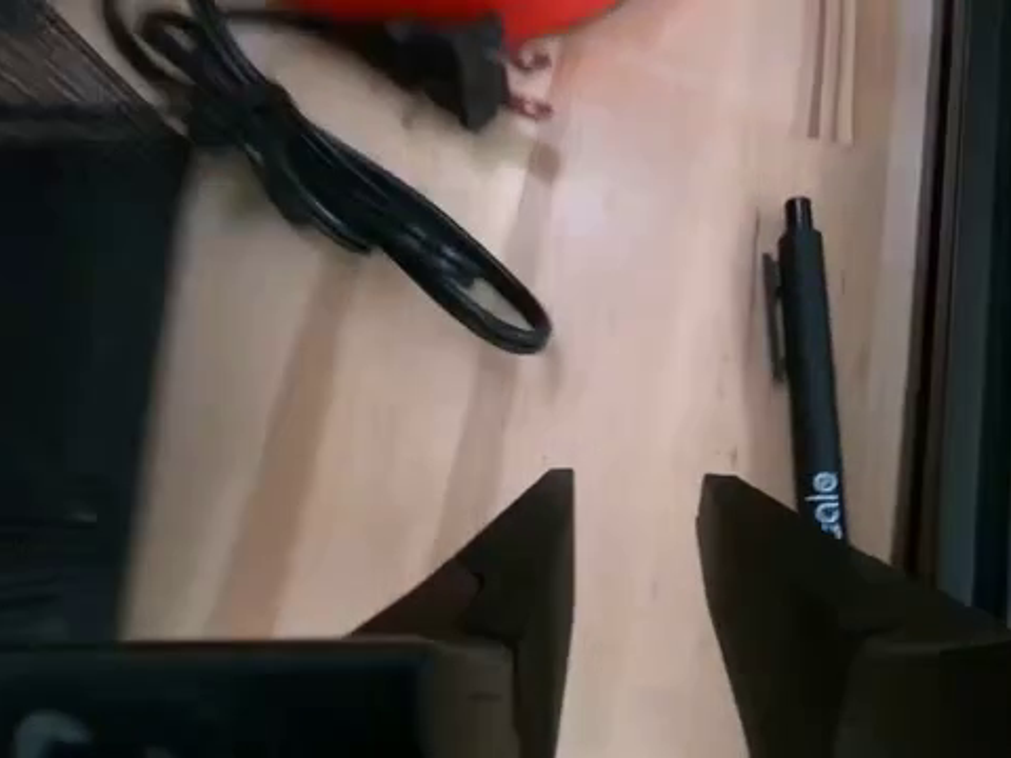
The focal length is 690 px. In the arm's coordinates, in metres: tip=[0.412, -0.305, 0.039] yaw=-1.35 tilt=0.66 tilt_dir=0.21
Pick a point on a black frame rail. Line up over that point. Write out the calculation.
Black frame rail: pixel (980, 316)
Where the gripper would land: (629, 521)
Offset right in the picture ~ 0.071 m
Offset up in the picture ~ 0.038 m
Picture right, in the arm's axes = (cos(yaw), sin(yaw)) = (cos(-1.35), sin(-1.35)) = (0.219, -0.976)
Picture up, in the arm's axes = (-sin(yaw), cos(yaw)) = (0.976, 0.219)
Move = offset right * picture right + offset up * picture up = 0.071 * (0.219, -0.976) + 0.038 * (0.976, 0.219) = (0.053, -0.061) m
New position = tip + move = (0.412, -0.305) + (0.053, -0.061) = (0.465, -0.366) m
Distance to move = sqrt(0.053**2 + (-0.061)**2) = 0.081 m
Lined up before moving (within 0.02 m)? 0.081 >= 0.02, so no
